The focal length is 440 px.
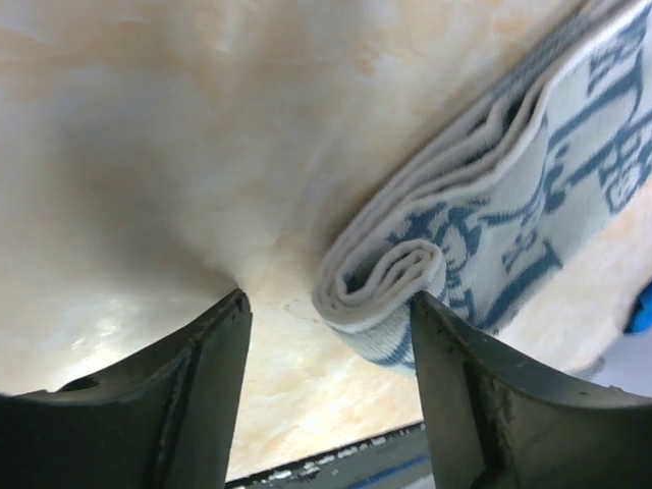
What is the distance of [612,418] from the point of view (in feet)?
0.143

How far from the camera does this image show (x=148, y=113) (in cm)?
9.8

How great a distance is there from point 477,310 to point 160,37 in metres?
0.177

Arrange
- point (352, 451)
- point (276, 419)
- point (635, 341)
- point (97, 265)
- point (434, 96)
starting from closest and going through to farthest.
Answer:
point (97, 265), point (434, 96), point (276, 419), point (352, 451), point (635, 341)

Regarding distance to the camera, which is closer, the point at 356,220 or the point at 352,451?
the point at 356,220

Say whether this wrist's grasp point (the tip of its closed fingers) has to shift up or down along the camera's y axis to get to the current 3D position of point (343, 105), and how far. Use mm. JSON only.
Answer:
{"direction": "up", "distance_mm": 59}

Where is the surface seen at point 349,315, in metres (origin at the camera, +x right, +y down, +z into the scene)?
(0.008, 0.024, 0.150)

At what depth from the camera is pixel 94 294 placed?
0.391 ft

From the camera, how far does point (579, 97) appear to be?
16.2 centimetres

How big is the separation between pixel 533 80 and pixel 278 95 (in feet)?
0.319

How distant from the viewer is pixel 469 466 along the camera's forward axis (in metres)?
0.087

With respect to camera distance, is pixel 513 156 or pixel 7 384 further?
pixel 513 156

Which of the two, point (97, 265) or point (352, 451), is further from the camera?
point (352, 451)

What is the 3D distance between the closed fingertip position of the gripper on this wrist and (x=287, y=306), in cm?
2.5

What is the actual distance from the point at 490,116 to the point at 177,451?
0.141 metres

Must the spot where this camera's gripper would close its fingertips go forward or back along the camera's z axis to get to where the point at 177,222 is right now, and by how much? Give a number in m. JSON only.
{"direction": "back", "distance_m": 0.029}

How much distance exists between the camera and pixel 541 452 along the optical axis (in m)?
0.058

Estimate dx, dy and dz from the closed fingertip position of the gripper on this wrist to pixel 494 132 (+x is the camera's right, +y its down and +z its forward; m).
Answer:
(0.059, -0.059, 0.006)

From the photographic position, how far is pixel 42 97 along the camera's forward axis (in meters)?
0.086

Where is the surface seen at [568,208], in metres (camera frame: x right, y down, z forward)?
(0.116, -0.017, 0.208)

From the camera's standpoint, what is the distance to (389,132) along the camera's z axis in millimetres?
142

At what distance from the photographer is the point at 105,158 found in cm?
9.9

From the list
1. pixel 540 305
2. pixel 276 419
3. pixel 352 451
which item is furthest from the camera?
pixel 540 305

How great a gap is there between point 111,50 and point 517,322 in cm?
33.3

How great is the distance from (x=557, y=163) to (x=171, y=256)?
15.3 cm

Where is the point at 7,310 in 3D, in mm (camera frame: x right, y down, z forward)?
(-79, 16, 109)

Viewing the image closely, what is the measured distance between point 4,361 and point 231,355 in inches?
2.39
